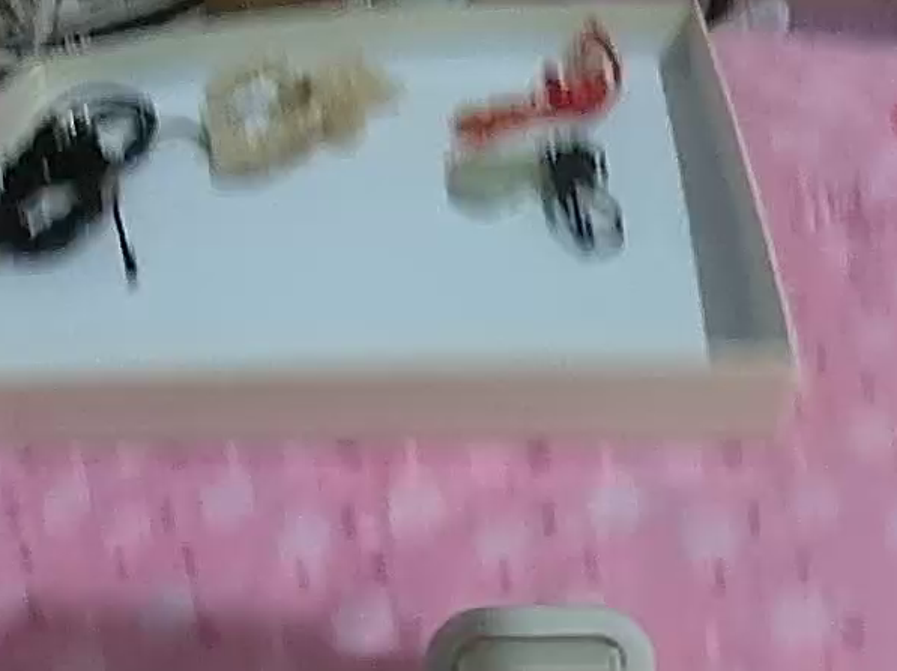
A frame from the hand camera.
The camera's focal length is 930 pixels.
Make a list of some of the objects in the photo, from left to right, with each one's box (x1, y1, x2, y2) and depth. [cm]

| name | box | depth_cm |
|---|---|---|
| beige bracelet | [201, 59, 398, 177] | 36.3 |
| red bracelet | [454, 20, 622, 147] | 37.0 |

